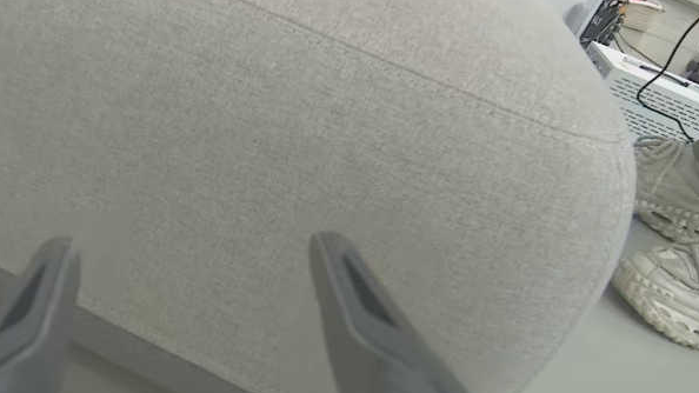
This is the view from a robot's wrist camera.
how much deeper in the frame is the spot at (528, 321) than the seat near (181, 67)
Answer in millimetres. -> approx. 48 millimeters
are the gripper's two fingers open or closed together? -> they're open, with a wide gap between them.
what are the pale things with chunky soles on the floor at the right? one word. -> shoes
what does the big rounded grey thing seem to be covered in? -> woven grey fabric
